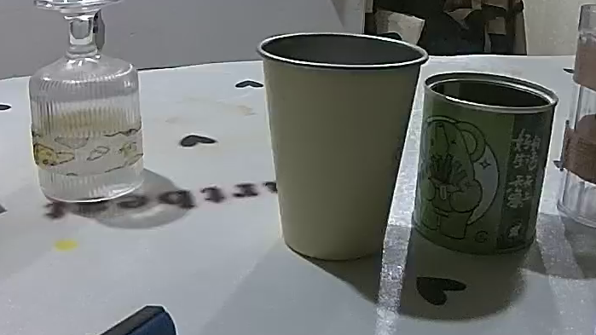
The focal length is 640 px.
Input: To grasp the green can seen at x=488, y=124, what opening width is needed?
Output: Approximately 6.7cm
Input: From this vantage point, how far off is the beige cup seen at x=337, y=94?
Output: Approximately 27.5cm
